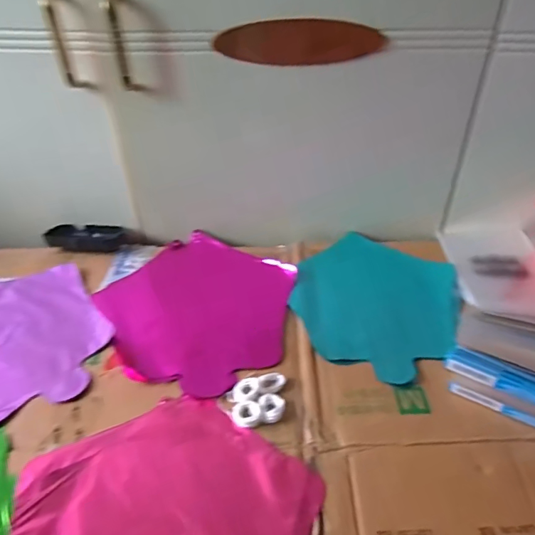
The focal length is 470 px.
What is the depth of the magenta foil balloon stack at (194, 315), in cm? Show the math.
Endpoints: (92, 297), (289, 297)
Real span ≈ 24.7 cm
Apparent span = 289 − 92 = 197 px
Depth = focal length × real span ÷ apparent span = 470 × 24.7 ÷ 197 = 58.9 cm
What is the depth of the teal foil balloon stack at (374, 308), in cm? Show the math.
Endpoints: (292, 289), (455, 343)
Real span ≈ 21.7 cm
Apparent span = √((455 − 292)² + (343 − 289)²) = 172 px
Depth = focal length × real span ÷ apparent span = 470 × 21.7 ÷ 172 = 59.3 cm
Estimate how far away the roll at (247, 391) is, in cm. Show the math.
Endpoints: (231, 391), (259, 391)
Real span ≈ 2.9 cm
Apparent span = 259 − 231 = 28 px
Depth = focal length × real span ÷ apparent span = 470 × 2.9 ÷ 28 = 48.7 cm
